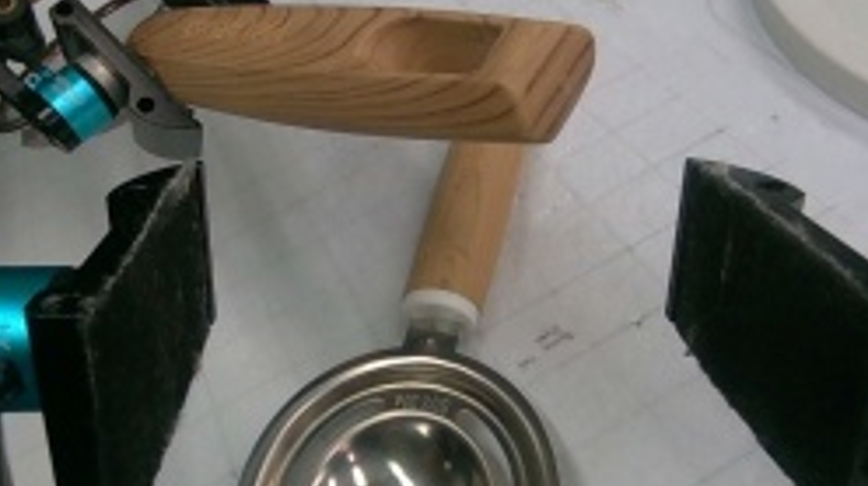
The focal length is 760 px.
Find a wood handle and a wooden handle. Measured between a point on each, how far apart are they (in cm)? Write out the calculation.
Wood handle: at (463, 229), depth ≈ 20.2 cm
Wooden handle: at (411, 71), depth ≈ 10.1 cm
Difference in the image plane ≈ 3.4 cm
Depth difference = 20.2 − 10.1 = 10.1 cm
Total distance = √(difference in the image plane² + depth difference²) = √(3.4² + 10.1²) = 10.7 cm
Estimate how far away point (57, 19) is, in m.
0.157
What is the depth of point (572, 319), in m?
0.196
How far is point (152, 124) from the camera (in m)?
0.157
